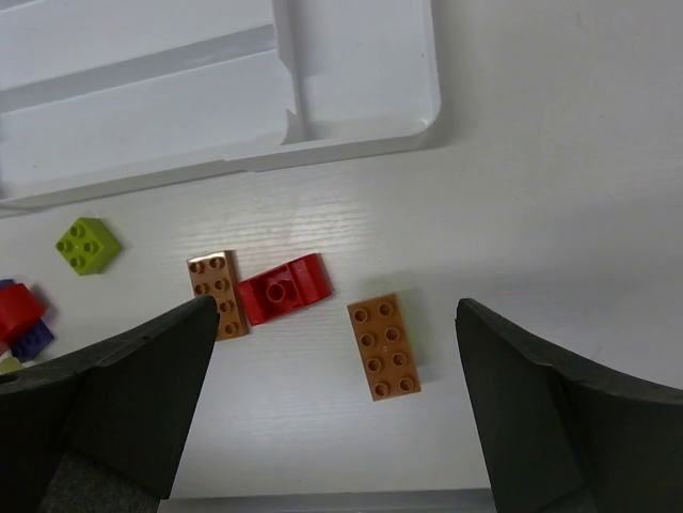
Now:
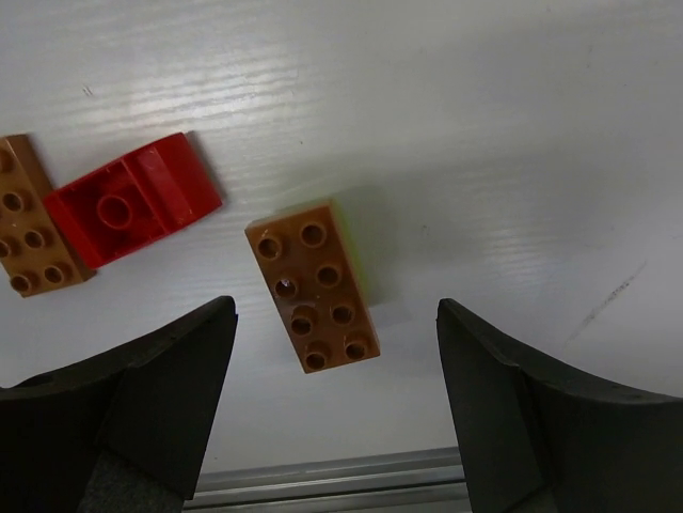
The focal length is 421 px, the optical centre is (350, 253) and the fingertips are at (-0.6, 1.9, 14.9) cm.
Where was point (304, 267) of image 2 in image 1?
[378, 328]
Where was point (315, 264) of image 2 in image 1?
[385, 327]
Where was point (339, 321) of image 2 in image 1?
[397, 363]
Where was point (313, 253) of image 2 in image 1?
[384, 320]
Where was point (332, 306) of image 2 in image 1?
[393, 353]
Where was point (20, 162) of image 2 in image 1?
[227, 264]
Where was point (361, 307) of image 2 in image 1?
[410, 356]
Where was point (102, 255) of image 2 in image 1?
[264, 318]
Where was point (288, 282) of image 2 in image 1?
[369, 337]
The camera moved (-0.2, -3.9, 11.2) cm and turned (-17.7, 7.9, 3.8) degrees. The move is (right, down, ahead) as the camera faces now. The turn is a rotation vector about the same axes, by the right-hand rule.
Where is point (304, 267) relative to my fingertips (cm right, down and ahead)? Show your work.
Same point in image 1: (378, 328)
Lens distortion: small
With the camera's turn undone = (378, 328) rotated by (17.7, -7.9, -3.8) degrees = (320, 197)
Disparity in y = 197 - 267 = -70 px
Pixels from centre = 197 - 253 = -56 px
Depth = (focal length * move down - pixels from centre * move ahead) / disparity = (421 * (-3.9) - (-56) * 11.2) / (-70) = (-1641.9 - (-627.2)) / (-70) = -1014.7 / (-70) = 14.5 cm
Right of the camera = (x - centre x) * depth / focal length = (304 - 350) * 14.5 / 421 = -1.6 cm
Down from the camera = (y - centre y) * depth / focal length = (267 - 253) * 14.5 / 421 = 0.5 cm
From the fingertips = (right, down, depth) - fingertips = (-1.6, 0.5, 14.5) - (-0.6, 1.9, 14.9) = (-1.0, -1.4, -0.4) cm
Between the fingers? maybe
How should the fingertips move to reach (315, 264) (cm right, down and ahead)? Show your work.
Same point in image 1: (385, 327)
Lens distortion: small
With the camera's turn undone = (385, 327) rotated by (17.7, -7.9, -3.8) degrees = (327, 195)
Disparity in y = 195 - 264 = -69 px
Pixels from centre = 195 - 253 = -58 px
Depth = (focal length * move down - pixels from centre * move ahead) / disparity = (421 * (-3.9) - (-58) * 11.2) / (-69) = (-1641.9 - (-649.6)) / (-69) = -992.3 / (-69) = 14.4 cm
Right of the camera = (x - centre x) * depth / focal length = (315 - 350) * 14.4 / 421 = -1.2 cm
Down from the camera = (y - centre y) * depth / focal length = (264 - 253) * 14.4 / 421 = 0.4 cm
From the fingertips = (right, down, depth) - fingertips = (-1.2, 0.4, 14.4) - (-0.6, 1.9, 14.9) = (-0.6, -1.5, -0.5) cm
Between the fingers? maybe
